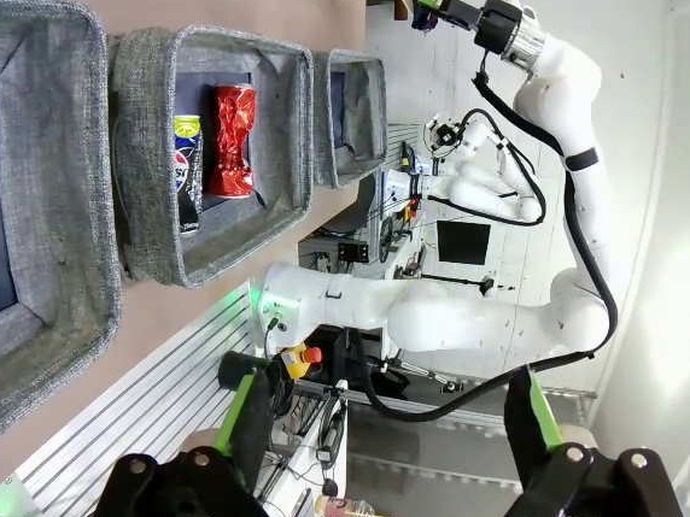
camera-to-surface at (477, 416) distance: 3.67 meters.
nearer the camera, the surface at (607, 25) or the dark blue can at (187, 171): The dark blue can at (187, 171).
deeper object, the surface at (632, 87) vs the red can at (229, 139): The surface at (632, 87).
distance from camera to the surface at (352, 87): 0.84 meters.
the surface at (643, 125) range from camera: 2.74 meters.
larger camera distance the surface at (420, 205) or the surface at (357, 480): The surface at (357, 480).
